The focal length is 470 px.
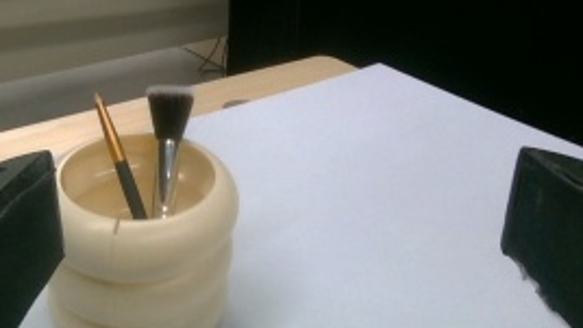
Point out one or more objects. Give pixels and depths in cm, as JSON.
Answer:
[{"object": "dark-bristled makeup brush", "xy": [168, 133], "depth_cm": 25.7}, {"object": "thin orange-handled brush", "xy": [120, 161], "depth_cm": 25.2}, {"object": "cup", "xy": [144, 272], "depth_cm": 20.9}]

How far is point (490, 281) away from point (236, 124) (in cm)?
27.1

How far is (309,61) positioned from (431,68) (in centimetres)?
55.5

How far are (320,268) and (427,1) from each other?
975 mm

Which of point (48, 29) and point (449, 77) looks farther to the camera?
point (48, 29)

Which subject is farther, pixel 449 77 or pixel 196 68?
pixel 196 68

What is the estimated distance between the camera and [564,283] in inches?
3.37

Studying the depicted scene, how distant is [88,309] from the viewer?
0.730 feet

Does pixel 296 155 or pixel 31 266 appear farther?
pixel 296 155

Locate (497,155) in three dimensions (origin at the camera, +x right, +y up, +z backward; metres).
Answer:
(0.213, 0.010, -0.522)

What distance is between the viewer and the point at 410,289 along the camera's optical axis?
339 mm

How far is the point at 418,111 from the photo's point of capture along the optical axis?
23.17 inches

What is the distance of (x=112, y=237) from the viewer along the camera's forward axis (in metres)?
0.202

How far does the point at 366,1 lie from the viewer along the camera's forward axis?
1290mm

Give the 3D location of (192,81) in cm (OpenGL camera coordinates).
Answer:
(-45.2, 37.7, -209.6)

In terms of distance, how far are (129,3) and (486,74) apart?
1153 millimetres

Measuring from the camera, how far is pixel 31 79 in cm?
152.3

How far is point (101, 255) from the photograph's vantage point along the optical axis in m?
0.203
